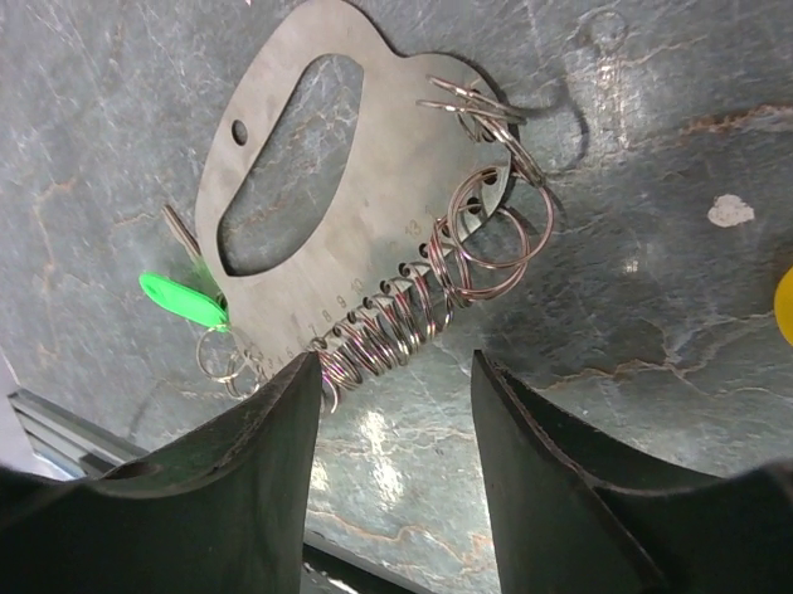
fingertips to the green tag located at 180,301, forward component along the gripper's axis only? approx. 2.6 inches
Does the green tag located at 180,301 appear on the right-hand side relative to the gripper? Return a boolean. false
